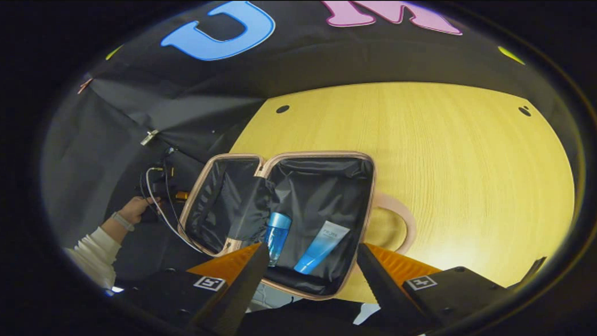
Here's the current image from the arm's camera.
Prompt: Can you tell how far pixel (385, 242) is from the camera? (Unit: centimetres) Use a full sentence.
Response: Pixel (385, 242) sits 24.1 centimetres from the camera.

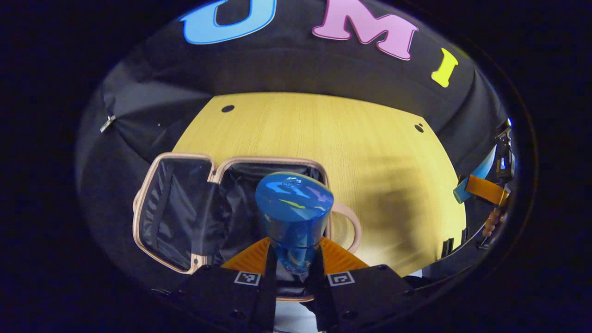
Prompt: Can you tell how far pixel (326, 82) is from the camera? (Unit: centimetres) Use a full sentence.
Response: Pixel (326, 82) sits 46.4 centimetres from the camera.

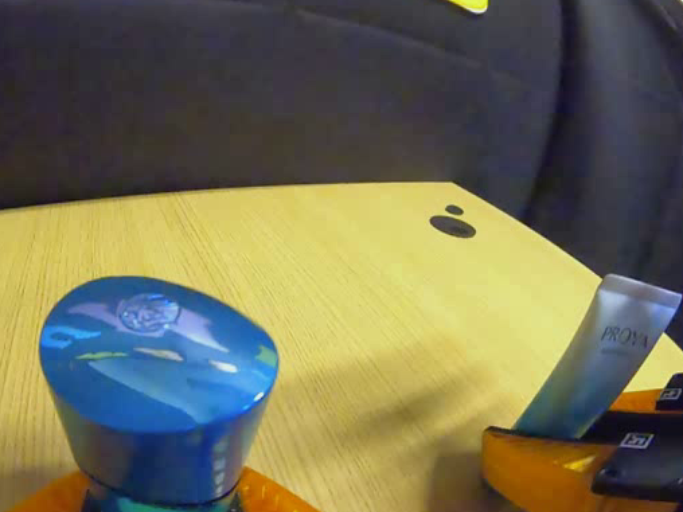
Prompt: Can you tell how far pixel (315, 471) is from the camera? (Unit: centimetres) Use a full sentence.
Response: Pixel (315, 471) sits 19.0 centimetres from the camera.

